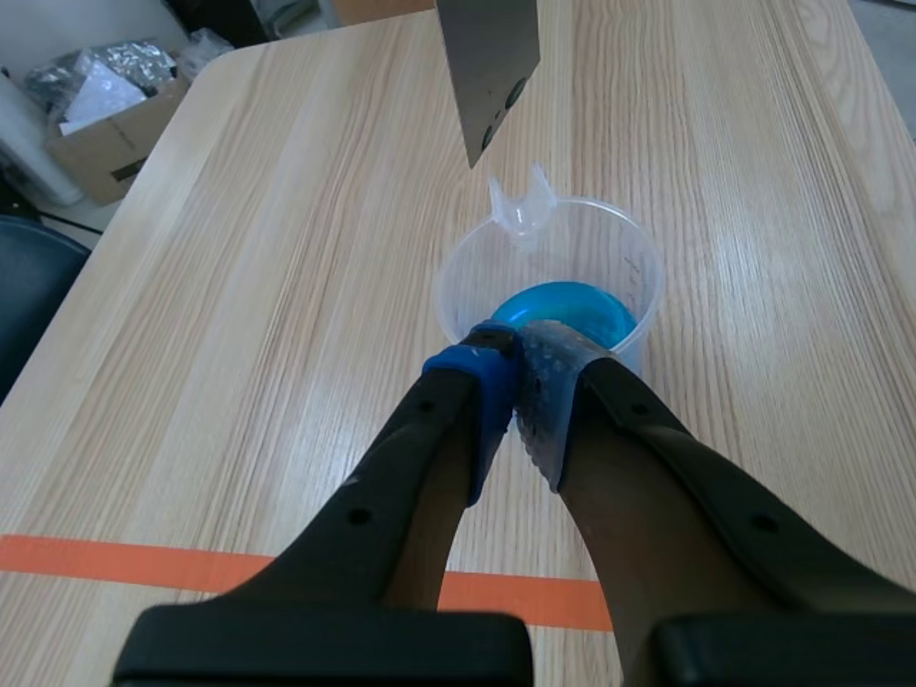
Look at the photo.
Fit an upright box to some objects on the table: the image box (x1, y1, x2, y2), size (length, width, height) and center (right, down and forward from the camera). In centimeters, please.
- clear plastic measuring cup: [435, 165, 664, 374], [8.7, 7.7, 8.4], [4.5, -1.9, 26.5] cm

